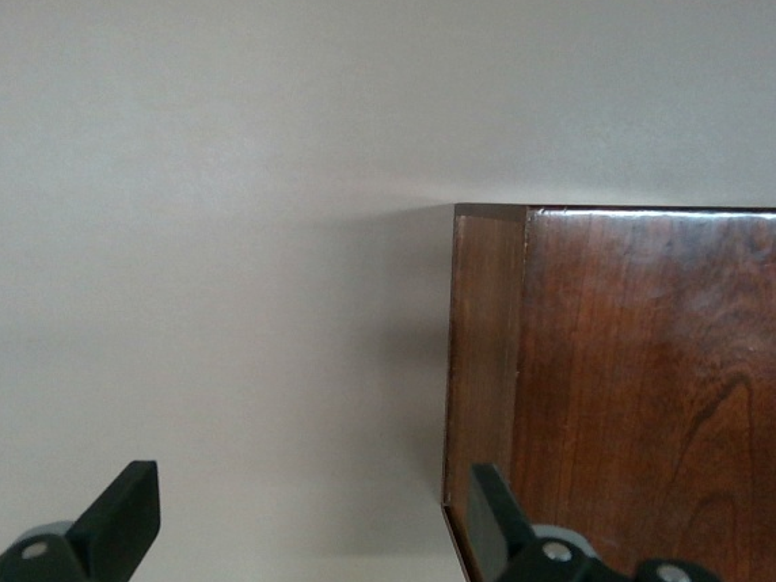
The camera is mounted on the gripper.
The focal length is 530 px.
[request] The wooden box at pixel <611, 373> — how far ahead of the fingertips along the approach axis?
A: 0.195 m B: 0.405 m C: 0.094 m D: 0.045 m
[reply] A
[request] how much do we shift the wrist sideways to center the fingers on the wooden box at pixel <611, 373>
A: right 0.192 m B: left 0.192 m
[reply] A
